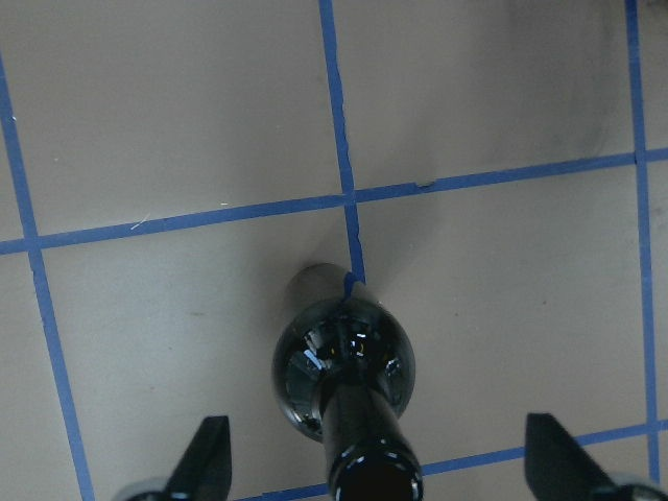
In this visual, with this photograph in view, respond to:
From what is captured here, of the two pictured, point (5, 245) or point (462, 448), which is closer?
point (5, 245)

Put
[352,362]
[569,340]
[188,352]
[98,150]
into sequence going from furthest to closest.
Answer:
1. [569,340]
2. [188,352]
3. [98,150]
4. [352,362]

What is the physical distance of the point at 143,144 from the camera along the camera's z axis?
0.363m

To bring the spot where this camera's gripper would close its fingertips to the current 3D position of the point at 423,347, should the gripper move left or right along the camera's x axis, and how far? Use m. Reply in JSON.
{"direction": "right", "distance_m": 0.059}

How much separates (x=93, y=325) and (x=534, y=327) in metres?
0.360

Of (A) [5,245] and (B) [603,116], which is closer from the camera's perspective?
(A) [5,245]

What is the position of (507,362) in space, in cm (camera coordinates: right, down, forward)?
(14.4, 9.6, 41.2)

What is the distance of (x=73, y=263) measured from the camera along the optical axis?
0.369 meters

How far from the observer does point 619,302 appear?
0.414 metres

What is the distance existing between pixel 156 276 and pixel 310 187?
0.139 metres

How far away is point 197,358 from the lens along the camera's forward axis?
38.7 cm

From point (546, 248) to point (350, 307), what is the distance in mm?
236

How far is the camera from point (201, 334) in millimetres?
385

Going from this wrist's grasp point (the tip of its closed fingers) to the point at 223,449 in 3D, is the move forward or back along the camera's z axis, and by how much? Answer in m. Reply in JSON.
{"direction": "back", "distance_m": 0.022}

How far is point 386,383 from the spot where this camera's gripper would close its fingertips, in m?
0.057

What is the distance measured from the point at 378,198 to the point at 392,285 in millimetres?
71

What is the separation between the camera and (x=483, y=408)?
0.415 meters

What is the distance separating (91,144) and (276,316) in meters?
0.191

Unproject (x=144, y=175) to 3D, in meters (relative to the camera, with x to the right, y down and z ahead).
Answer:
(-0.147, -0.056, 0.366)

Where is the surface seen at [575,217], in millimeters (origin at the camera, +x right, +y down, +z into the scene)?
(197, -27, 400)

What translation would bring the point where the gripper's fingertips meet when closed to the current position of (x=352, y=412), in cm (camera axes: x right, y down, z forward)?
(-0.7, 0.0, 1.1)

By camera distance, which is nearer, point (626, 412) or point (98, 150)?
point (98, 150)

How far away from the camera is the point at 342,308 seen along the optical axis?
23.7 cm

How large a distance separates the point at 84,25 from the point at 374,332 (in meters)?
0.310

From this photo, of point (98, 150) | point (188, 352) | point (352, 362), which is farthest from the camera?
point (188, 352)

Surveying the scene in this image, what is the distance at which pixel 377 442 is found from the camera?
0.150 metres

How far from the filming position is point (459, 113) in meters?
0.381
